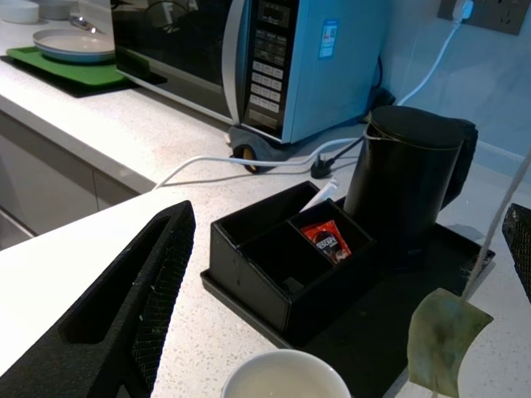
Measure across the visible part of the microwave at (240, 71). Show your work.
Physical span: about 53.3 cm
Endpoints: (120, 71), (376, 71)
Apparent span = 376 - 120 = 256 px
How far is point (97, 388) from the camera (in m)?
0.069
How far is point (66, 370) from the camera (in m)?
0.069
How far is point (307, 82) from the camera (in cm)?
68.6
